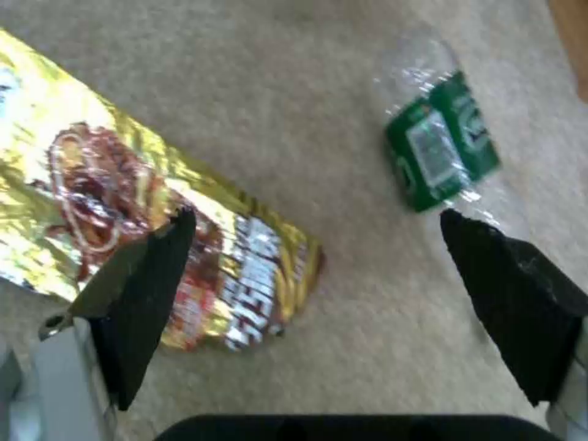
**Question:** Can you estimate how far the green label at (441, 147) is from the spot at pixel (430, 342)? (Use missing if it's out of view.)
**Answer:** 3.9 in

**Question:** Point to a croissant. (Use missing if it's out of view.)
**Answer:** missing

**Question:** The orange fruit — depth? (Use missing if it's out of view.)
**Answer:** missing

